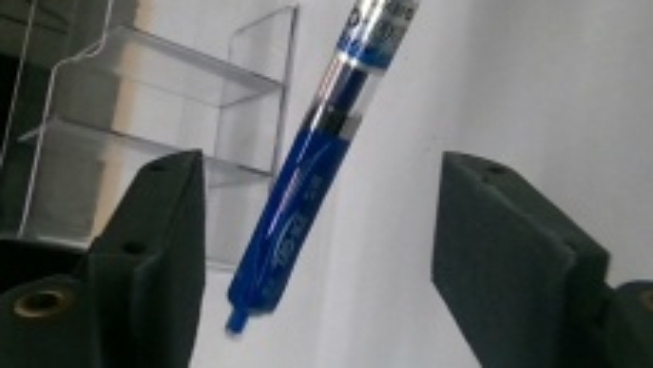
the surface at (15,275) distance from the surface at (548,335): 163.0cm
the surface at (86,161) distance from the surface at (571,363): 18.6cm
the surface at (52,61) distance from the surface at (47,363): 23.2cm
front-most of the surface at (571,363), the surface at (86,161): the surface at (571,363)
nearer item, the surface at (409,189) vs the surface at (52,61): the surface at (409,189)
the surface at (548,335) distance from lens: 7.5cm
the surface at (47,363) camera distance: 6.1cm
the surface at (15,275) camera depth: 147.8cm
